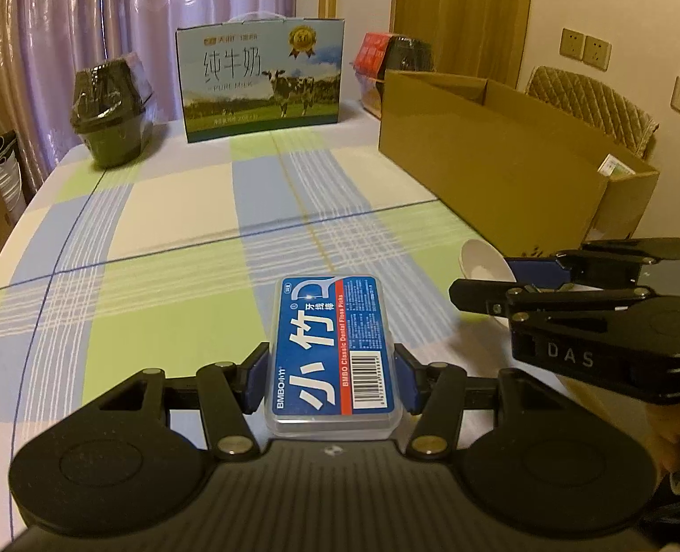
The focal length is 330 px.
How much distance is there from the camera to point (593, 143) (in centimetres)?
33.0

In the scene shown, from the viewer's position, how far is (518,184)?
268mm

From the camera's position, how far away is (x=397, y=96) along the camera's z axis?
1.289 ft

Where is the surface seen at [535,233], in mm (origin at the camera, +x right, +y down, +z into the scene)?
(180, -38, 267)

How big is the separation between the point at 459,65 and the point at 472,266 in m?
0.84

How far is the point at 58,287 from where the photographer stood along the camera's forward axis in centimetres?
24.5

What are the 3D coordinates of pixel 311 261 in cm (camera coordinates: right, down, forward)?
(-2.5, -1.3, 29.6)

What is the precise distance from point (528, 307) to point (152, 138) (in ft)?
2.12

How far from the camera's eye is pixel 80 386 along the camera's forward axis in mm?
179

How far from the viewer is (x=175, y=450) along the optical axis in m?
0.05

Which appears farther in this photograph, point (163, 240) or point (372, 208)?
point (372, 208)

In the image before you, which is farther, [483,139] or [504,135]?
[483,139]

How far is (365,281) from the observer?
0.546 ft

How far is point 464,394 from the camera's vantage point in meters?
0.08

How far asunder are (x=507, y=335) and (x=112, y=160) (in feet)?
1.91

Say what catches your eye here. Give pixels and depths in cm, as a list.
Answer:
- plaid tablecloth (160, 235): 31.2 cm
- open cardboard box (495, 172): 29.0 cm
- dental floss pick box (332, 349): 13.7 cm

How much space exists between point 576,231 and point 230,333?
28.7 cm

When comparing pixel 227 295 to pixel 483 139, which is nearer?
pixel 227 295
